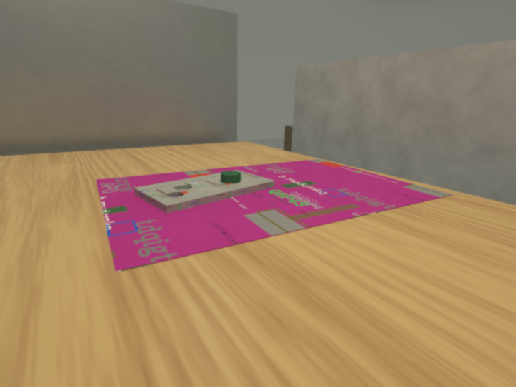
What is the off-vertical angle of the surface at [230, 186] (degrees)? Approx. 88°
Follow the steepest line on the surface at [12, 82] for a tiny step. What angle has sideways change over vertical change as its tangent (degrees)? Approx. 0°
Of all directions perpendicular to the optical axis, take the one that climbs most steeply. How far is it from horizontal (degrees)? Approx. 73°
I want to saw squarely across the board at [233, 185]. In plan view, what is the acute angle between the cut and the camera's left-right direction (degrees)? Approx. 46°
